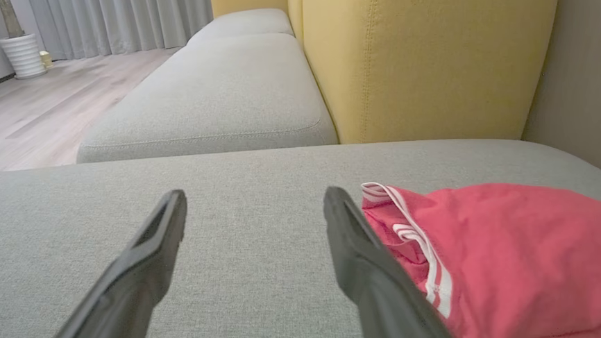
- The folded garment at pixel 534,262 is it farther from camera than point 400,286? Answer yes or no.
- Yes
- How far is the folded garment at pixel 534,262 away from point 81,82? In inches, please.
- 122 inches
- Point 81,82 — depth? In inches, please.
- 101 inches
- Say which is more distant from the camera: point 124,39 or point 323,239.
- Point 124,39
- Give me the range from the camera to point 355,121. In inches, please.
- 26 inches
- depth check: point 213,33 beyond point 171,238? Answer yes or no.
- Yes
